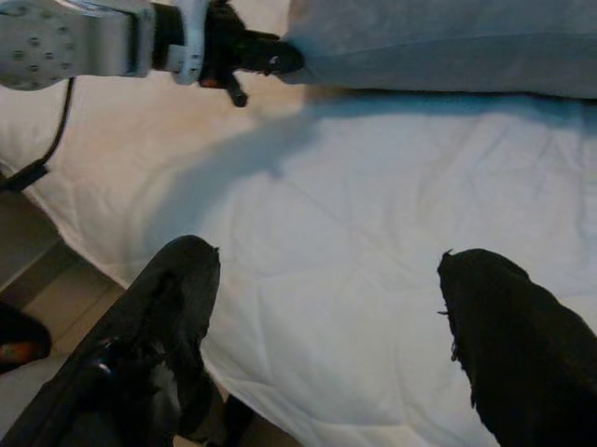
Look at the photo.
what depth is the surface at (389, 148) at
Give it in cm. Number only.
35.7
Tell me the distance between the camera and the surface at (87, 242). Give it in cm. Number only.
43.7
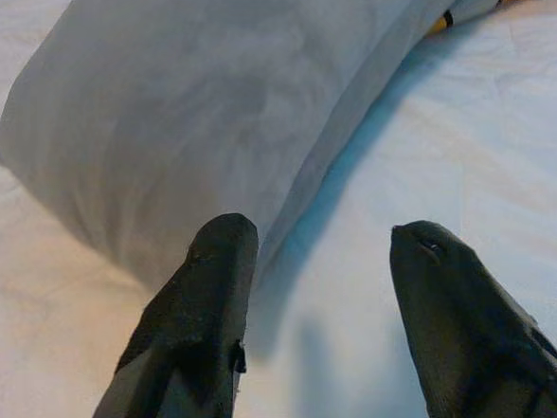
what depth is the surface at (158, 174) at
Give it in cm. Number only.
16.2
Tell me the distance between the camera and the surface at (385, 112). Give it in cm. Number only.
29.2
